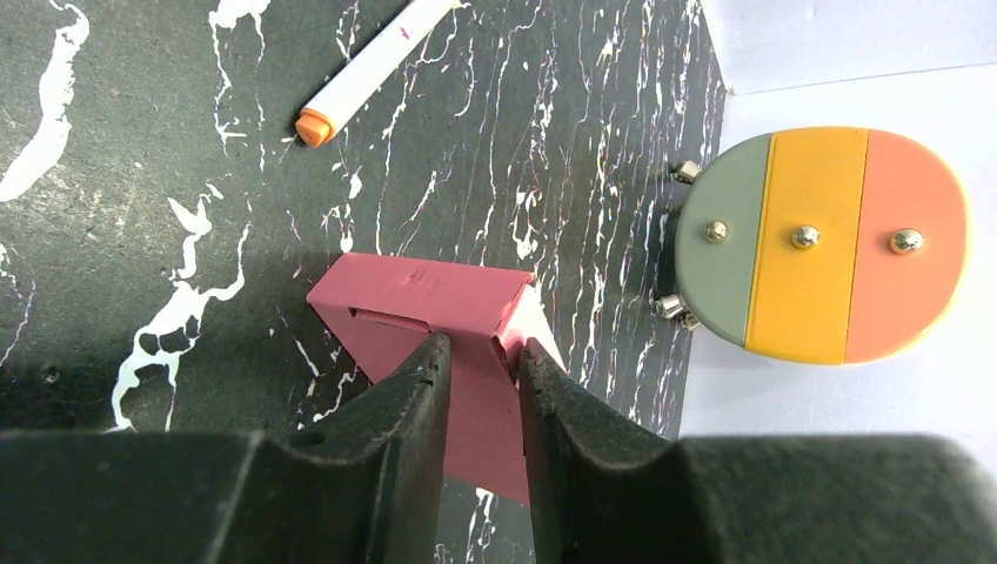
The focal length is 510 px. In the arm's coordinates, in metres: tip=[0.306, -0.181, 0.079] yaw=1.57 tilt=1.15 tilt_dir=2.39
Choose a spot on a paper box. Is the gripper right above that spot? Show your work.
Paper box: pixel (382, 299)
Where the gripper would land: (478, 346)
Gap right in the picture ≈ -0.006 m
Gap up in the picture ≈ 0.012 m
Picture right, in the arm's axes = (cos(yaw), sin(yaw)) = (cos(1.57), sin(1.57)) = (0.001, 1.000)
Picture up, in the arm's axes = (-sin(yaw), cos(yaw)) = (-1.000, 0.001)
Move = gap right × picture right + gap up × picture up = -0.006 × (0.001, 1.000) + 0.012 × (-1.000, 0.001) = (-0.012, -0.006) m
New position = tip + move = (0.306, -0.181) + (-0.012, -0.006) = (0.294, -0.187) m
Length of the move = √((-0.012)² + (-0.006)²) = 0.013 m
Lined up (within 0.02 m)? 0.013 < 0.02, so yes
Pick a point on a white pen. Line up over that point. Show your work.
White pen: pixel (330, 108)
Where the gripper would land: (478, 346)
Gap right in the picture ≈ -0.003 m
Gap up in the picture ≈ 0.073 m
Picture right, in the arm's axes = (cos(yaw), sin(yaw)) = (cos(1.57), sin(1.57)) = (0.001, 1.000)
Picture up, in the arm's axes = (-sin(yaw), cos(yaw)) = (-1.000, 0.001)
Move = gap right × picture right + gap up × picture up = -0.003 × (0.001, 1.000) + 0.073 × (-1.000, 0.001) = (-0.073, -0.003) m
New position = tip + move = (0.306, -0.181) + (-0.073, -0.003) = (0.233, -0.184) m
Length of the move = √((-0.073)² + (-0.003)²) = 0.073 m
Already lined up (within 0.02 m)? 0.073 ≥ 0.02, so no
